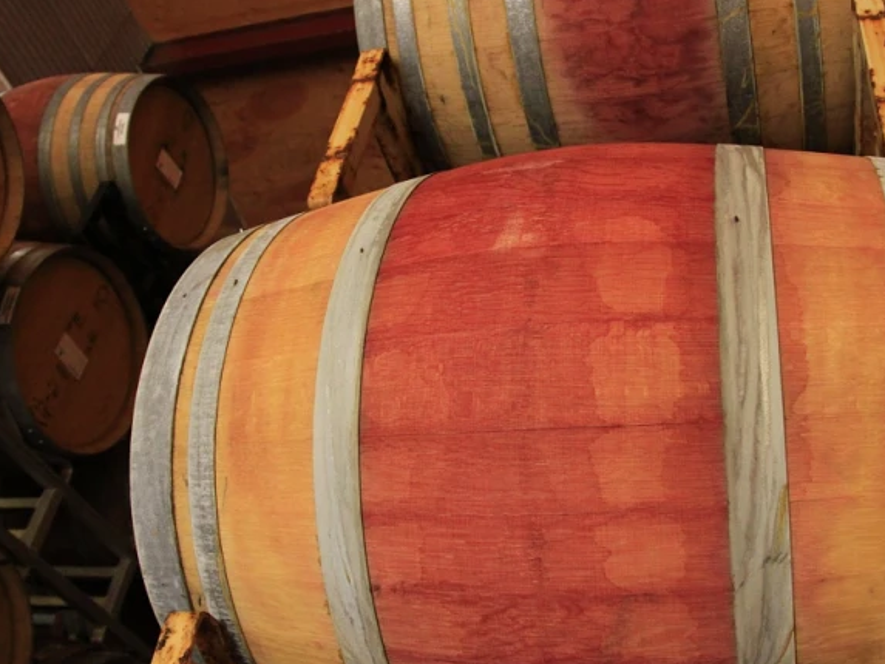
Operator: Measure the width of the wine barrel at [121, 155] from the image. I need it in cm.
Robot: 75.0 centimetres
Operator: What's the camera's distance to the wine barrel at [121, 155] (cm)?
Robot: 363.1 centimetres
